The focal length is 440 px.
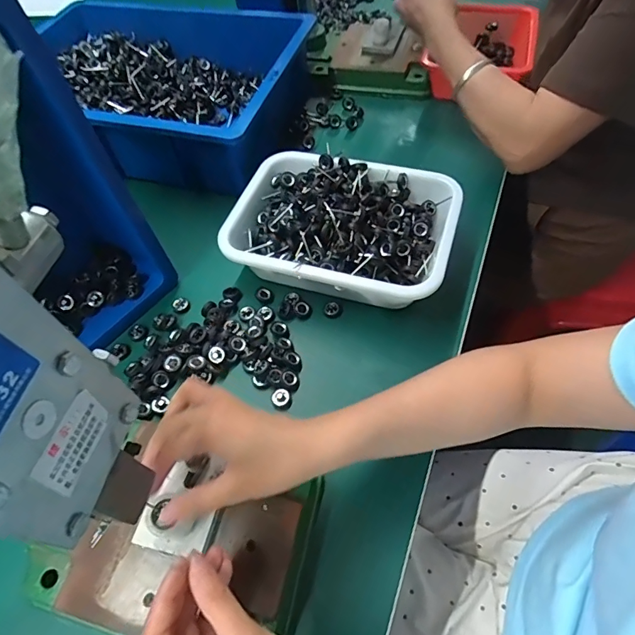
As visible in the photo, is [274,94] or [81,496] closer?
[81,496]

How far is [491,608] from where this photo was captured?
1.458 feet

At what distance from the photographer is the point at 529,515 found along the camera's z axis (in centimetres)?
48.2

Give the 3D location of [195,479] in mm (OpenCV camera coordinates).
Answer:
(-102, 135, 365)

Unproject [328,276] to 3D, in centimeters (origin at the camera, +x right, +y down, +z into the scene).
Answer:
(1.1, -4.2, 44.4)

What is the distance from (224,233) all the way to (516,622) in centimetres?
48.0

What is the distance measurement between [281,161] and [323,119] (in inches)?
7.71

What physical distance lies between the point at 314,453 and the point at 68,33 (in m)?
0.854

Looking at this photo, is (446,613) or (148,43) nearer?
(446,613)

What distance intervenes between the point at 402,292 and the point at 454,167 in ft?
0.924

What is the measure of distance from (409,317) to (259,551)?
27.9cm

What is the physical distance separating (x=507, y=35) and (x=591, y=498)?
27.67 inches

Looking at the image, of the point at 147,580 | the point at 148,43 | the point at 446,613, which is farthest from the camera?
the point at 148,43

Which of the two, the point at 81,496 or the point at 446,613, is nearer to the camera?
the point at 81,496

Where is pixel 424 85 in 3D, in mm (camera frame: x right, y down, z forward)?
(170, -369, 694)

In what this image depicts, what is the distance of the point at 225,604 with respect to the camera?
0.264 meters

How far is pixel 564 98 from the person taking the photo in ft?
1.554

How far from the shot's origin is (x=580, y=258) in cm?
70.9

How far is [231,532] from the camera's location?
1.106 ft

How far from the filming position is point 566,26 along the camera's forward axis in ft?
1.749

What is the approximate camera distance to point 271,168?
54.1cm

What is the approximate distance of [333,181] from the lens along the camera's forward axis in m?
0.509

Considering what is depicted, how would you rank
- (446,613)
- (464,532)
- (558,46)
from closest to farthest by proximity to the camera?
(446,613) < (464,532) < (558,46)
